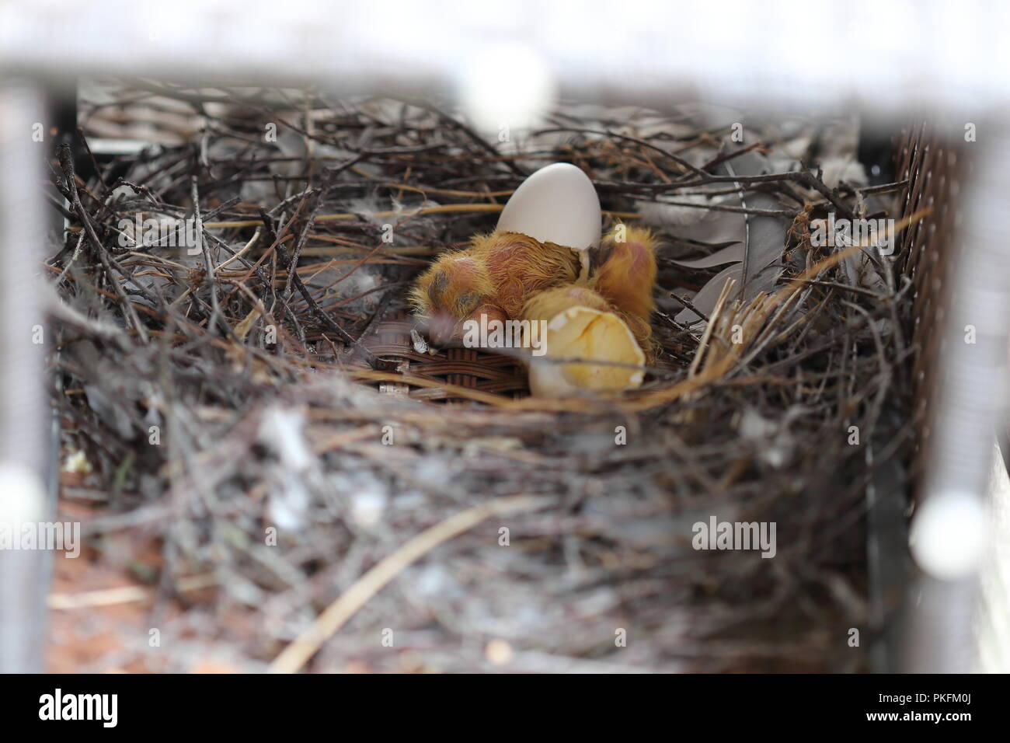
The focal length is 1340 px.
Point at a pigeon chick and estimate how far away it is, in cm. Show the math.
Pixel: (489, 280)
Opposite edges: (414, 308), (572, 249)
Size in pixels = √((572 - 414)² + (308 - 249)²) = 169 px
Physical size ≈ 5.2 cm
Distance from the camera = focal length × physical size / size in pixels = 1340 × 5.2 / 169 = 41.2 cm
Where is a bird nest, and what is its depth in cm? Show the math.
Pixel: (447, 451)
Opposite edges: (59, 372), (907, 420)
Size in pixels = √((907 - 59)² + (420 - 372)²) = 849 px
Physical size ≈ 21.4 cm
Distance from the camera = focal length × physical size / size in pixels = 1340 × 21.4 / 849 = 33.8 cm
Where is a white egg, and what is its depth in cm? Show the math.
Pixel: (555, 208)
Opposite edges: (506, 204), (602, 214)
Size in pixels = √((602 - 506)² + (214 - 204)²) = 97 px
Physical size ≈ 3.0 cm
Distance from the camera = focal length × physical size / size in pixels = 1340 × 3.0 / 97 = 41.4 cm
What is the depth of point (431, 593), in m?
0.306
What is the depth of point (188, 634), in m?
0.299
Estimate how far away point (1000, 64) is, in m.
0.285
